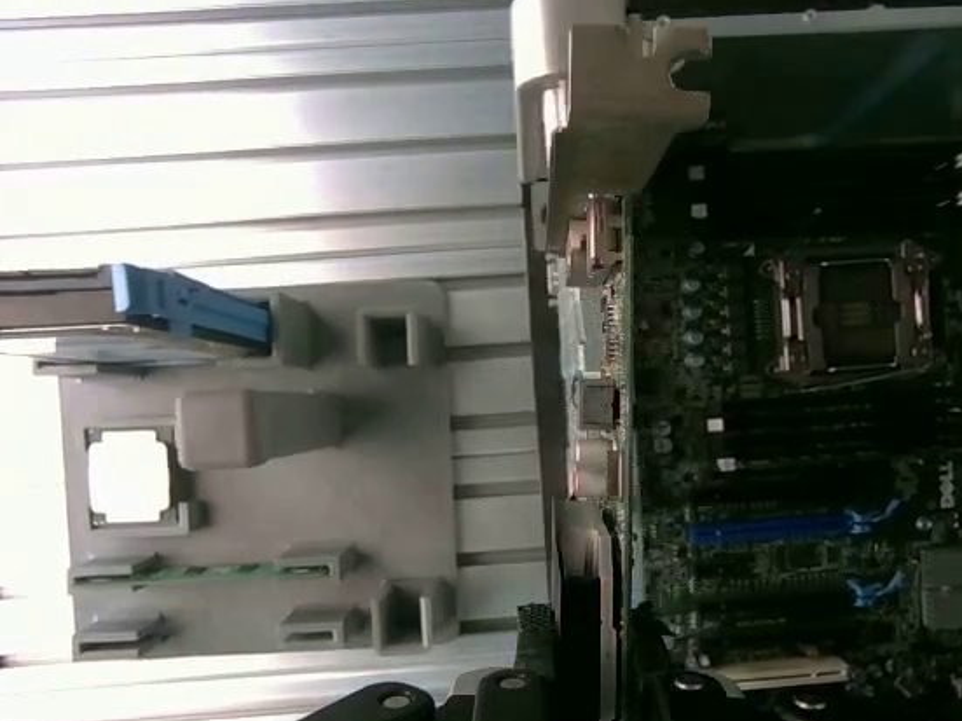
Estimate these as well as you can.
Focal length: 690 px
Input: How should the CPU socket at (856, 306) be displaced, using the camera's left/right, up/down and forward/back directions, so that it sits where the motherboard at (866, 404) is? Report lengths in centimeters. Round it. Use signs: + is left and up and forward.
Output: (-1, -5, 0)
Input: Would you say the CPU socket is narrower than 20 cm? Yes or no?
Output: Yes
